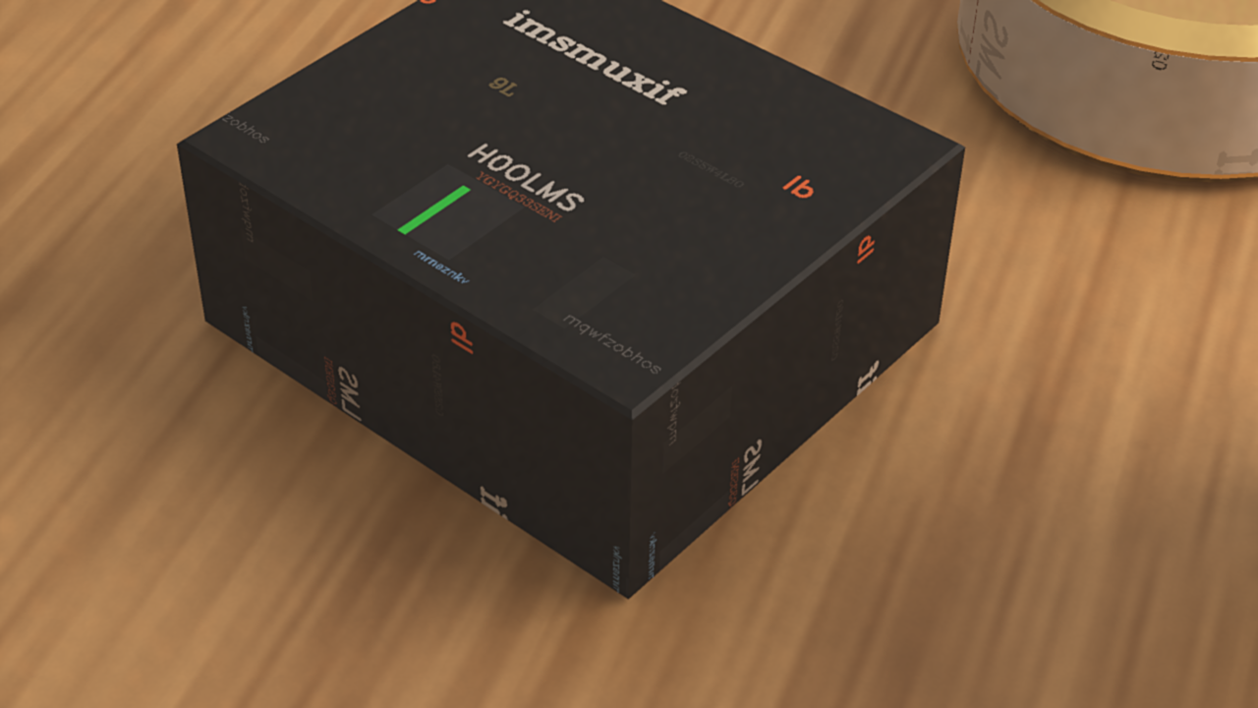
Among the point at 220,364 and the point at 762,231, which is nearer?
the point at 762,231

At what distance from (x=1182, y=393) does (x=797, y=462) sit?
6.8 centimetres

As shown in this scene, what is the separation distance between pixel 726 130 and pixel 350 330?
0.068 m

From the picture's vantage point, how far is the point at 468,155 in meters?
0.339

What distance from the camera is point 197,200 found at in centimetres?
34.7

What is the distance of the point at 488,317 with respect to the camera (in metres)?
0.311

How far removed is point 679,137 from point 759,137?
0.013 meters

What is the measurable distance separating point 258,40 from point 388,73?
0.277 feet

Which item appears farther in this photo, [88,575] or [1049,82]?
[1049,82]

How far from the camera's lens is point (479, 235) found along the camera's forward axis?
325mm

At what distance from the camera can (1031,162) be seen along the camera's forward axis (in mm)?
405

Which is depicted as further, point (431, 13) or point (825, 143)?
point (431, 13)

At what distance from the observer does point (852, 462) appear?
1.135ft

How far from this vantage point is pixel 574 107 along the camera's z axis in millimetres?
349

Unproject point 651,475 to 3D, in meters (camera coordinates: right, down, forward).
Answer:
(0.003, 0.018, 0.310)

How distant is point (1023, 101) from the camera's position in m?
0.404

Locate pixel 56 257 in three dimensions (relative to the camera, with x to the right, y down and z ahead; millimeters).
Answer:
(-102, -17, 380)
